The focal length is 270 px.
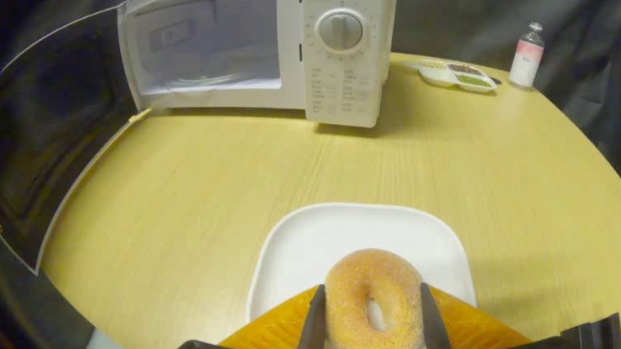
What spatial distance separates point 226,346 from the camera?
0.260ft

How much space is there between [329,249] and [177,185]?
18.3 centimetres

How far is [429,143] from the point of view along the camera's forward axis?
277 millimetres

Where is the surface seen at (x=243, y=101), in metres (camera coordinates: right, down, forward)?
(-0.094, -0.111, 0.337)

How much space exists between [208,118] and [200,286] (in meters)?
0.284

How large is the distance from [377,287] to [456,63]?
704 millimetres

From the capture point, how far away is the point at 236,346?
0.080 m

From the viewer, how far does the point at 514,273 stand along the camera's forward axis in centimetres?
13.9

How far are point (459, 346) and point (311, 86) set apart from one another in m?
0.274

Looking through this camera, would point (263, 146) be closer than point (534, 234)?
No

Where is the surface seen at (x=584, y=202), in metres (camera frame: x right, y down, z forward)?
(0.306, 0.035, 0.172)

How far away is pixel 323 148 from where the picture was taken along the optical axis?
11.13 inches

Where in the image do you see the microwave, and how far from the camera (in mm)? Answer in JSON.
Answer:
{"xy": [306, 37], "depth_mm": 228}

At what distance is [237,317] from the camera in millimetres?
147

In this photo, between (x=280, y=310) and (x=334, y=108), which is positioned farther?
(x=334, y=108)

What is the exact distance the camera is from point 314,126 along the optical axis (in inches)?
12.63

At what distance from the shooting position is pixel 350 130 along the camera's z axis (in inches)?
12.13
